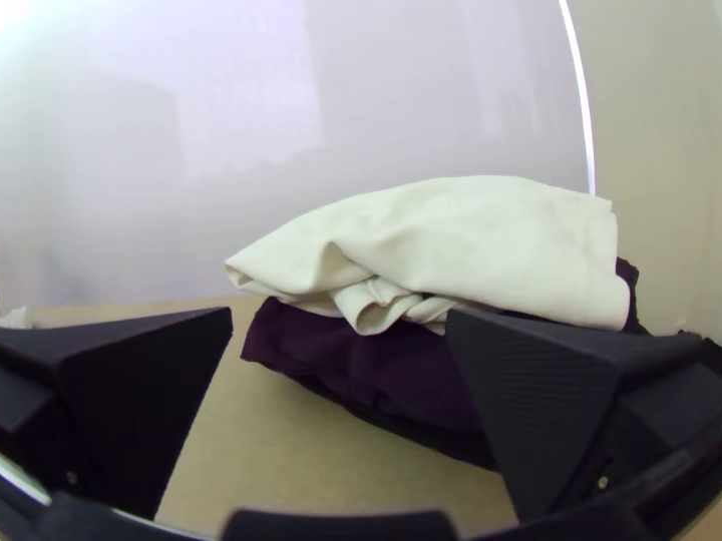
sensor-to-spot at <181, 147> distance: 597 millimeters
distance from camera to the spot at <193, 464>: 221 millimeters
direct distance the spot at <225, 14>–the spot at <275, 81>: 193 millimeters
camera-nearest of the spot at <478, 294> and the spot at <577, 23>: the spot at <478, 294>
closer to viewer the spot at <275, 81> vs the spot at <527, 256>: the spot at <527, 256>
